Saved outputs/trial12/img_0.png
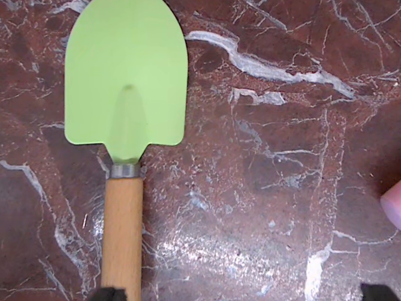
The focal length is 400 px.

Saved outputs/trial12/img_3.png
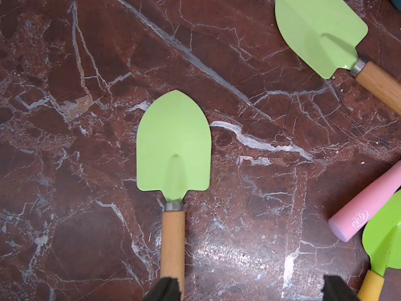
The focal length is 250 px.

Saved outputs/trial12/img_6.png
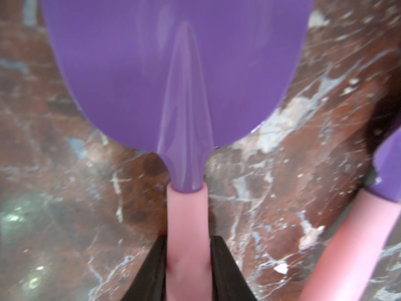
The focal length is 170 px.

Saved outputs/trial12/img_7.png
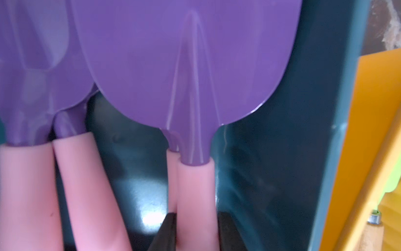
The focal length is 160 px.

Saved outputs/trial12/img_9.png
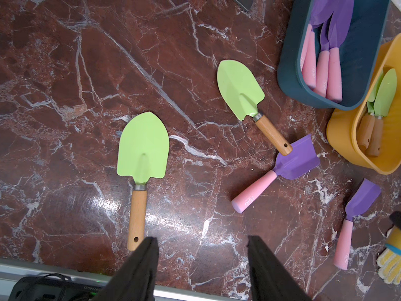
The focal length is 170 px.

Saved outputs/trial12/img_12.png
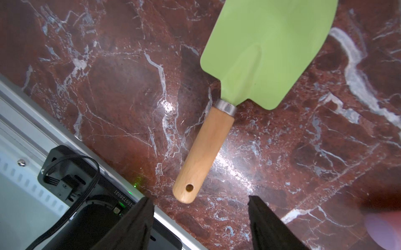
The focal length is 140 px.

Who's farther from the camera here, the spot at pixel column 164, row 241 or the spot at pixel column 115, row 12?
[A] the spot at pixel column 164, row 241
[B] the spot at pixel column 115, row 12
[A] the spot at pixel column 164, row 241
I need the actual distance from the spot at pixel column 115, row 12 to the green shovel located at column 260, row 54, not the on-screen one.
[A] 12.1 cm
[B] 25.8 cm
[A] 12.1 cm
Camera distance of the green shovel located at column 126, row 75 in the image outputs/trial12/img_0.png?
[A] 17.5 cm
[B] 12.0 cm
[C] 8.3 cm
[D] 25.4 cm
[D] 25.4 cm
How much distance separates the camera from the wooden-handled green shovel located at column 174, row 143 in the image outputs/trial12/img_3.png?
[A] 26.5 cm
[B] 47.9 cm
[A] 26.5 cm
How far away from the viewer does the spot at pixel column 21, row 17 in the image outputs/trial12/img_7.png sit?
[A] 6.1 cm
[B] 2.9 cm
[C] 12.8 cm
[A] 6.1 cm
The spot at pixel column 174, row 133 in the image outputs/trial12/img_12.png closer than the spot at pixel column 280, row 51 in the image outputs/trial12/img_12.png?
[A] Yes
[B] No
[B] No
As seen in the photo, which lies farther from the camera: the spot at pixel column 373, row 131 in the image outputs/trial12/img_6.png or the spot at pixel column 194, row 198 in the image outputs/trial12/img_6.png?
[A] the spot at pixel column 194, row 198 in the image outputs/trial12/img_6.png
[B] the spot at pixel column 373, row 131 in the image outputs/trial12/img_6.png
[B] the spot at pixel column 373, row 131 in the image outputs/trial12/img_6.png
